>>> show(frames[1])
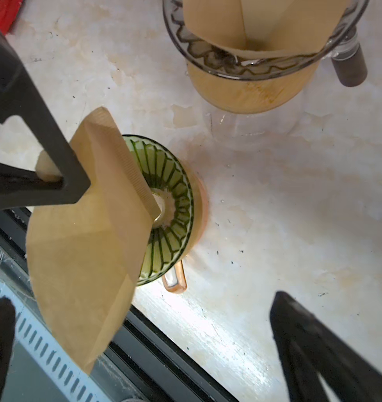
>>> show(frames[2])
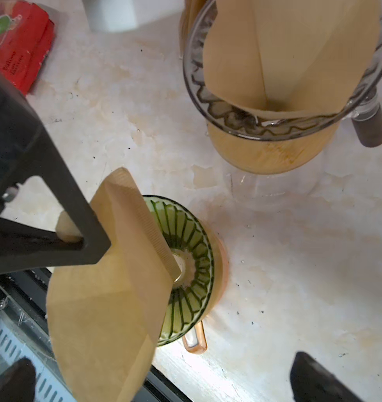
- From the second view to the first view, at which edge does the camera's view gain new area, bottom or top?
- Bottom.
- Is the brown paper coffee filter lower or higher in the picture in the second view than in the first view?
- Lower.
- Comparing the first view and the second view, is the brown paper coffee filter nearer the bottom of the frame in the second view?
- Yes.
